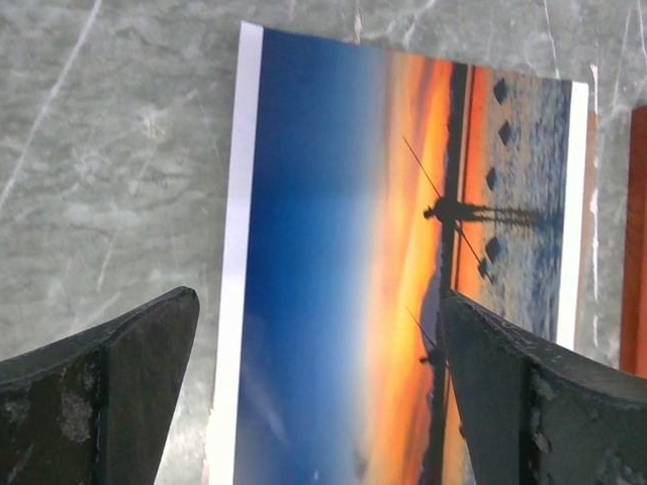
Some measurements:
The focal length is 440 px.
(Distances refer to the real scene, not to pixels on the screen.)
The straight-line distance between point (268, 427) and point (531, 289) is 10 in.
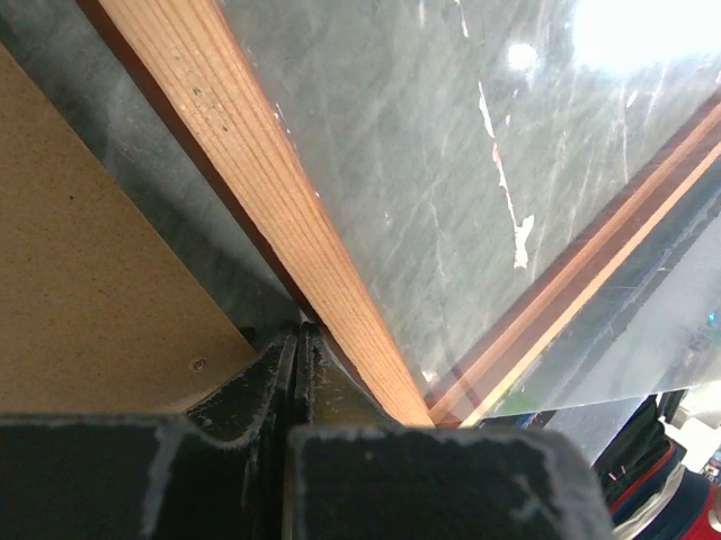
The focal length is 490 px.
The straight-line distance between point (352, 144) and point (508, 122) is 3 in.
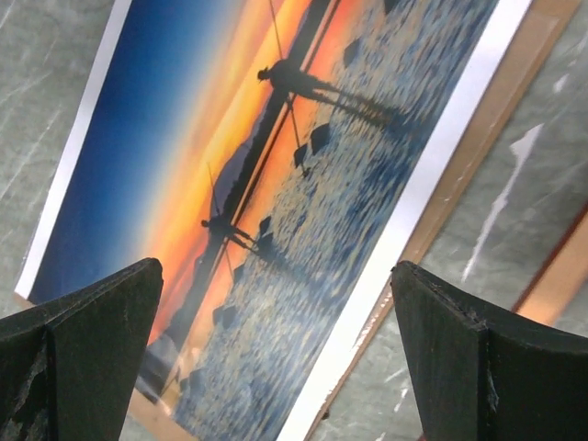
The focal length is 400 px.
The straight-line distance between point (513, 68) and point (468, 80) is 1 in.
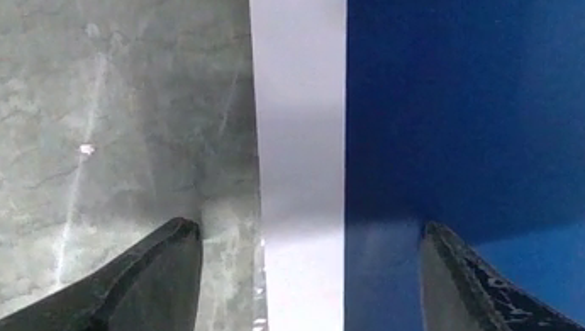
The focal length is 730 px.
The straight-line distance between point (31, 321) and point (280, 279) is 3 in.
